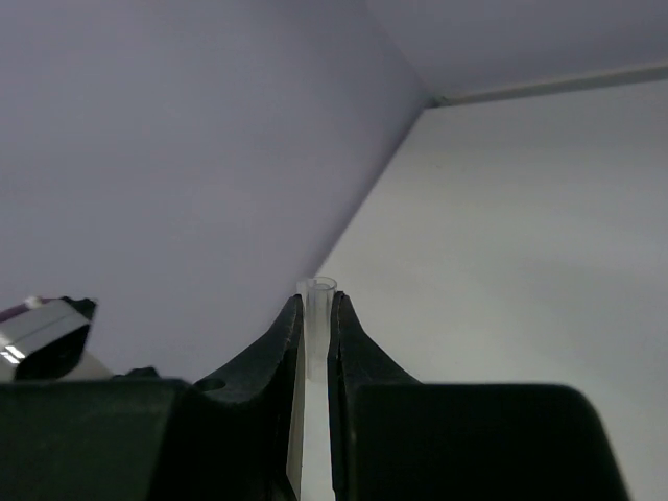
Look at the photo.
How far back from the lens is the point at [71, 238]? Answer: The point at [71, 238] sits about 21.6 inches away.
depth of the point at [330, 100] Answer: Roughly 27.6 inches.
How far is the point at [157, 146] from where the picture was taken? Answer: I'd say 22.9 inches.
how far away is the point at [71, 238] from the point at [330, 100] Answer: My estimate is 17.6 inches.
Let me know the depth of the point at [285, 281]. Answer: 28.5 inches.
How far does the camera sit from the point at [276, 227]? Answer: It's 27.4 inches away.
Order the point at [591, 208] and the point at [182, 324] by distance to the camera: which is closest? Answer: That would be the point at [591, 208].
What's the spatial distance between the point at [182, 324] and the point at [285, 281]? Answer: Close to 7.2 inches.
